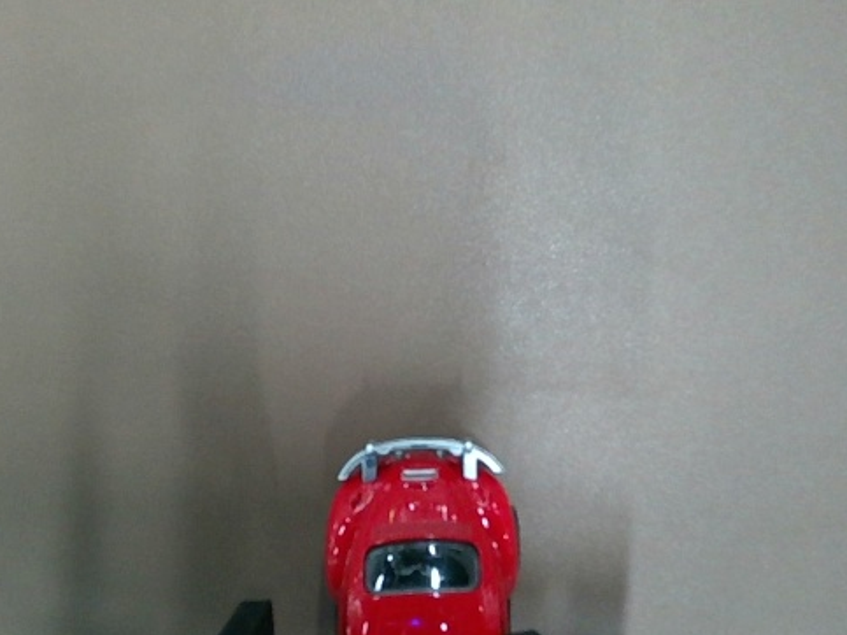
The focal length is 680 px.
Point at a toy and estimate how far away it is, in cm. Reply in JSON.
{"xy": [423, 527], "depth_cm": 13.6}
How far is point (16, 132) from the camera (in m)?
0.16
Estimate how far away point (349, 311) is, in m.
0.17
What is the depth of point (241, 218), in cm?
16.8
